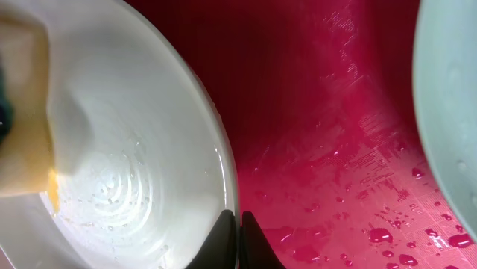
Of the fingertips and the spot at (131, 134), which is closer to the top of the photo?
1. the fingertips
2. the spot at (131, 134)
2

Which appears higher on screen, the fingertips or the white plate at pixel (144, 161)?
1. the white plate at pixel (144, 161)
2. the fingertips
1

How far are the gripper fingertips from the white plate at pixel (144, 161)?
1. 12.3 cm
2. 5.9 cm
2

